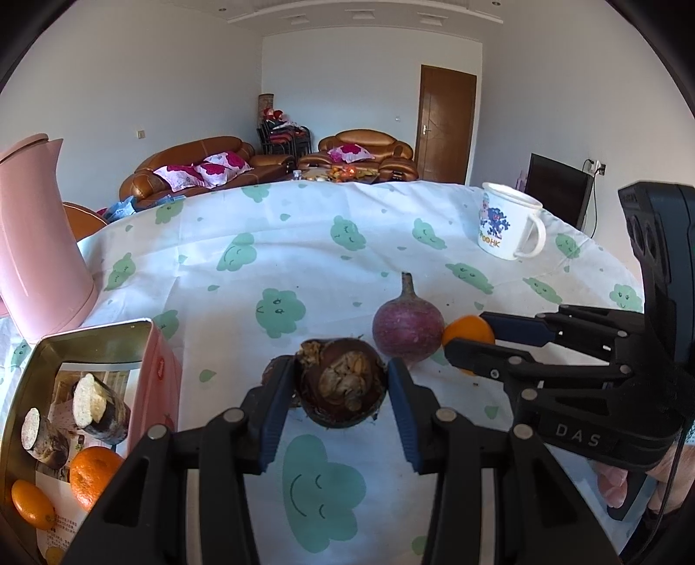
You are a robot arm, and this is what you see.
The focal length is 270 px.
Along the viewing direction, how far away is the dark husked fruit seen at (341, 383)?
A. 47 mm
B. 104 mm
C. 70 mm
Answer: B
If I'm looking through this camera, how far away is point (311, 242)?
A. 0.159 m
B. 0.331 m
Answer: B
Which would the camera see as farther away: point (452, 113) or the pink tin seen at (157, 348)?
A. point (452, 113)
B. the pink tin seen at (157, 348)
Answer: A
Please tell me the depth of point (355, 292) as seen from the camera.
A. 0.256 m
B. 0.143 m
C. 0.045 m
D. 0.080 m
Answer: A
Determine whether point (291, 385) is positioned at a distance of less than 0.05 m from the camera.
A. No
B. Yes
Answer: A
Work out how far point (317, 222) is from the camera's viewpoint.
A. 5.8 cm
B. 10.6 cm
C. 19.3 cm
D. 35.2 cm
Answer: D
